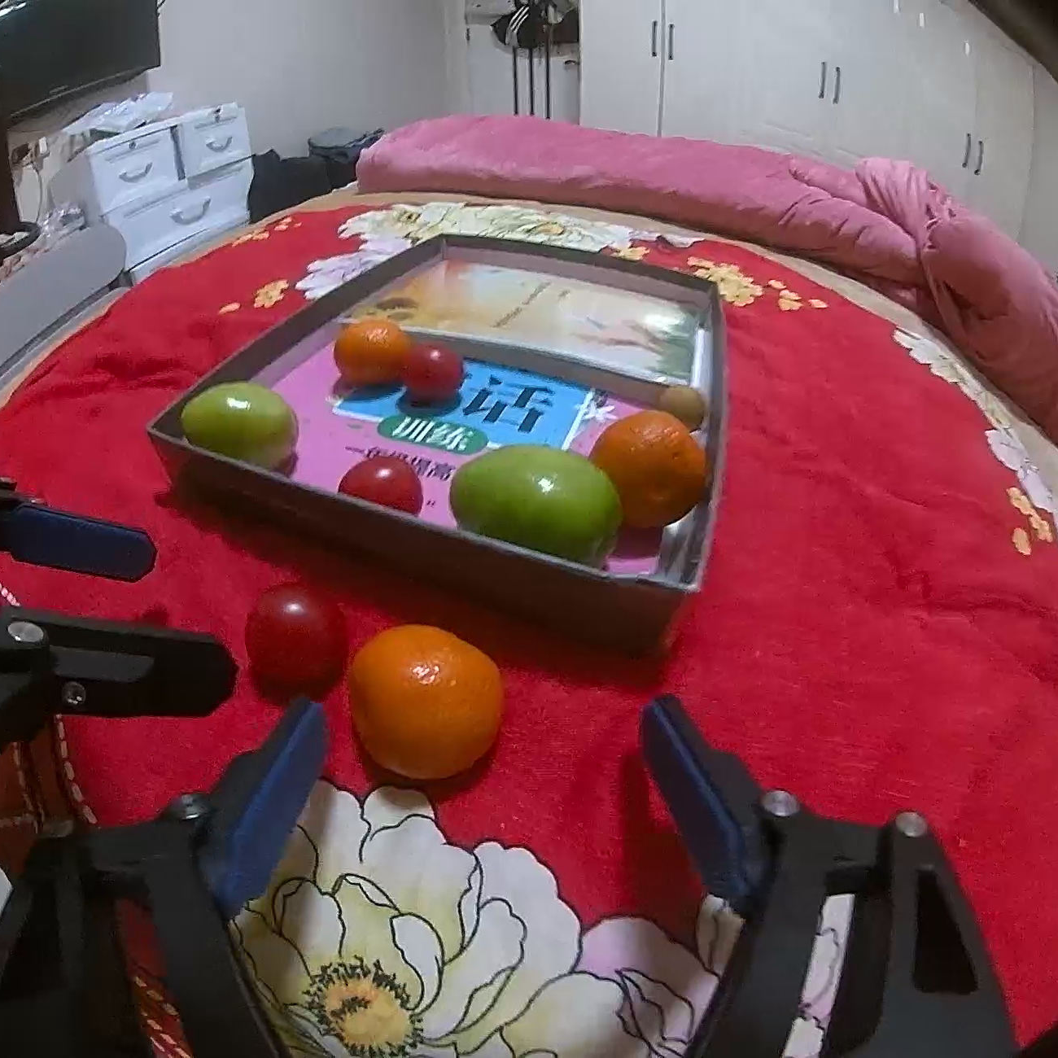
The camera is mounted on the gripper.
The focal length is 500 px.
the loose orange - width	41 millimetres.
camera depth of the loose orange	117 millimetres.
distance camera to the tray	135 millimetres.
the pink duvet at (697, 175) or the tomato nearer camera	The tomato.
